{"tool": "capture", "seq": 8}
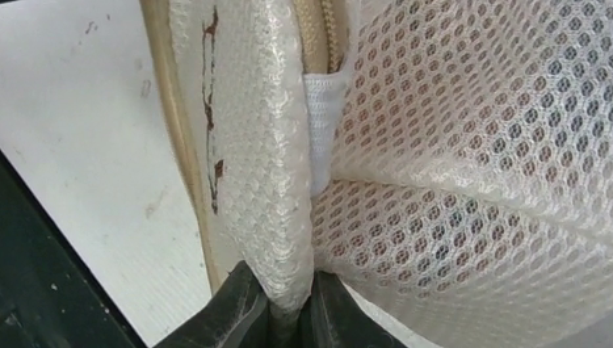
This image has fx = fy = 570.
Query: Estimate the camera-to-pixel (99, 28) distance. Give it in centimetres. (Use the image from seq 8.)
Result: 35.7cm.
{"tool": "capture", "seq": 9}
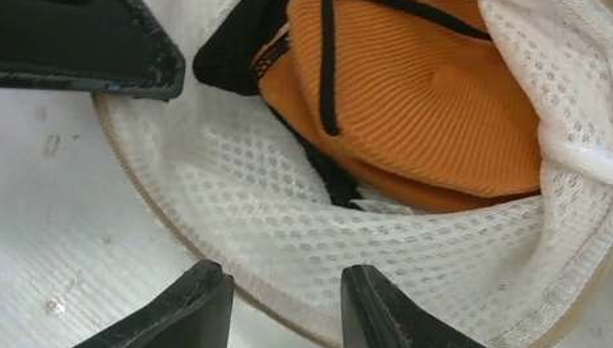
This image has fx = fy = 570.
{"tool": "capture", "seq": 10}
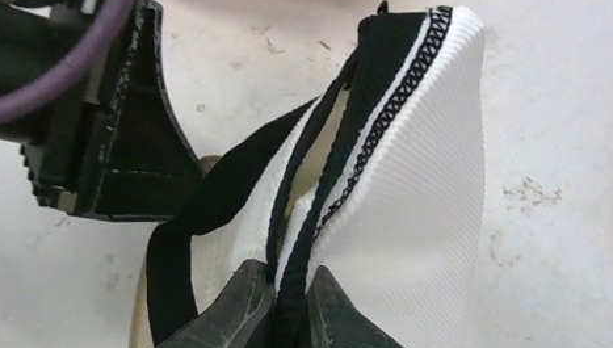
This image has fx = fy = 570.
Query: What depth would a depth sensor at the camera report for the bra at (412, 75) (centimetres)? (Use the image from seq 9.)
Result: 18.7cm.
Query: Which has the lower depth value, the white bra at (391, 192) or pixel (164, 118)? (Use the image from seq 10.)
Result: The white bra at (391, 192).
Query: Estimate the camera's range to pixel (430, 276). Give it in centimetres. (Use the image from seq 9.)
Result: 16.7cm.
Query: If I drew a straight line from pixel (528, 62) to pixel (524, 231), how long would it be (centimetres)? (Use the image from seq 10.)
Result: 14.0cm.
